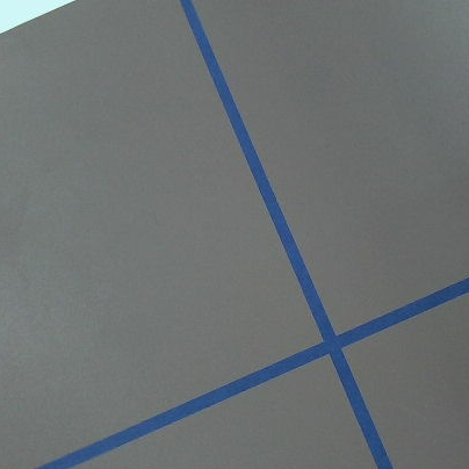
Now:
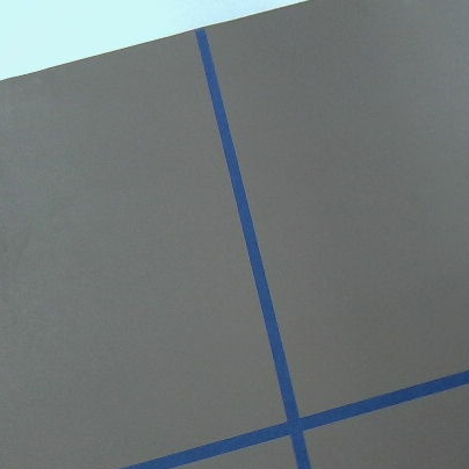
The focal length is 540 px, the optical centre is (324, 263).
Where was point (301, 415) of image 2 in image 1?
[337, 333]
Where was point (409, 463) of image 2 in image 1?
[455, 364]
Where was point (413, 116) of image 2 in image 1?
[407, 14]
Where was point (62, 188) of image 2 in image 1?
[52, 145]
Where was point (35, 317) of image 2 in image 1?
[47, 278]
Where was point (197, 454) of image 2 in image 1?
[237, 388]
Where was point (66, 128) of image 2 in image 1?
[46, 83]
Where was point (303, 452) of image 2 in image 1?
[345, 369]
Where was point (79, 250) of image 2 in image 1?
[81, 203]
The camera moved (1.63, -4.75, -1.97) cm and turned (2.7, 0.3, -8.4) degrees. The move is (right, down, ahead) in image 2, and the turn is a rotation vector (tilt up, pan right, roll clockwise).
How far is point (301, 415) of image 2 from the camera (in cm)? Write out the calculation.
Match in image 1: (337, 333)
Lens distortion: small
Corrected for the turn = (337, 333) rotated by (-2.7, -0.3, 8.4) degrees = (322, 360)
Shift in y = 360 − 415 = -55 px
Pixels from centre = 360 − 263 = 97 px
Depth = (focal length × move down − pixels from centre × move ahead) ÷ shift = (540 × (-4.75) − 97 × (-1.97)) ÷ (-55) = (-2565 − (-191.09)) ÷ (-55) = -2373.91 ÷ (-55) = 43.2 cm
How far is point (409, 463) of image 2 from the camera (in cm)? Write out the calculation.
Match in image 1: (455, 364)
Lens distortion: small
Corrected for the turn = (455, 364) rotated by (-2.7, -0.3, 8.4) degrees = (435, 408)
Shift in y = 408 − 463 = -55 px
Pixels from centre = 408 − 263 = 145 px
Depth = (focal length × move down − pixels from centre × move ahead) ÷ shift = (540 × (-4.75) − 145 × (-1.97)) ÷ (-55) = (-2565 − (-285.65)) ÷ (-55) = -2279.35 ÷ (-55) = 41.4 cm
